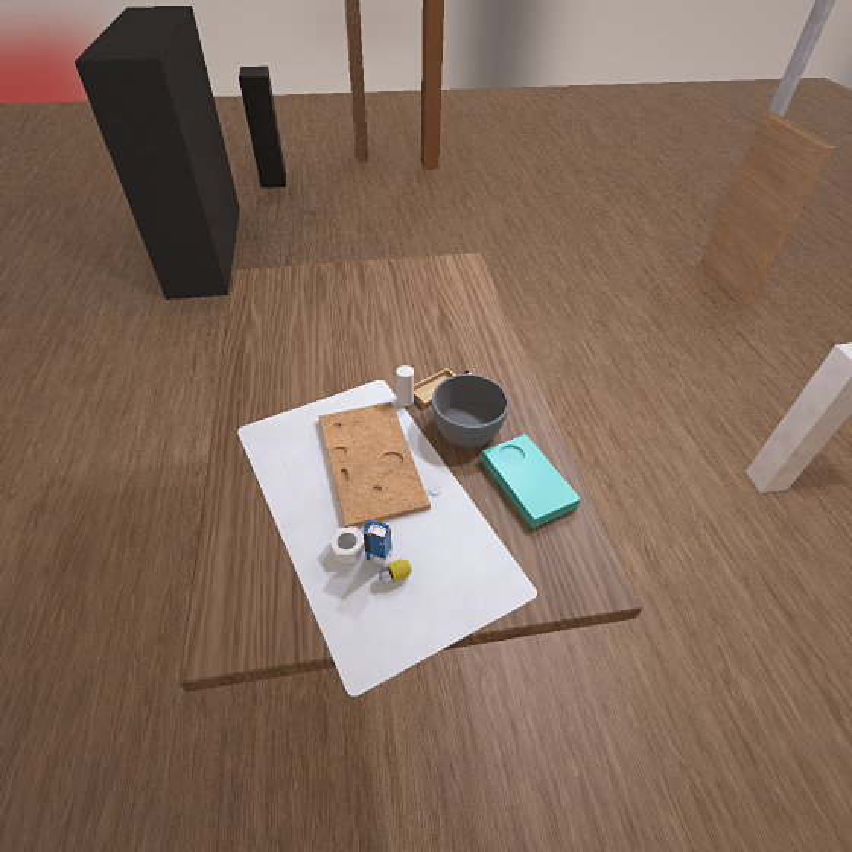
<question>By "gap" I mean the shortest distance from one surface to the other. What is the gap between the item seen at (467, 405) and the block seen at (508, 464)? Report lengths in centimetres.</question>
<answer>about 1.6cm</answer>
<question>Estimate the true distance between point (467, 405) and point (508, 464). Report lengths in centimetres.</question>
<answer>about 14.5cm</answer>
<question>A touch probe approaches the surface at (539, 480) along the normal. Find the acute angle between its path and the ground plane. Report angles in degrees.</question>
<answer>about 90°</answer>
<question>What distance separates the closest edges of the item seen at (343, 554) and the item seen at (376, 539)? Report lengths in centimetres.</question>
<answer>about 0.7cm</answer>
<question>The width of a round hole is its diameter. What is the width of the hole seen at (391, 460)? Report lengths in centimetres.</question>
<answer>about 3.2cm</answer>
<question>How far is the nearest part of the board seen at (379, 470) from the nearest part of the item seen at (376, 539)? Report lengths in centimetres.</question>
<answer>about 3.6cm</answer>
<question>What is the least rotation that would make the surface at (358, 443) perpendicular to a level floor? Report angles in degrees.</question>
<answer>about 90°</answer>
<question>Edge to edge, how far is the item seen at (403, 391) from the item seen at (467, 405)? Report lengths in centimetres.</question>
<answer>about 4.1cm</answer>
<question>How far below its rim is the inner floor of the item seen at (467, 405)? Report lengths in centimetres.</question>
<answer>about 5.3cm</answer>
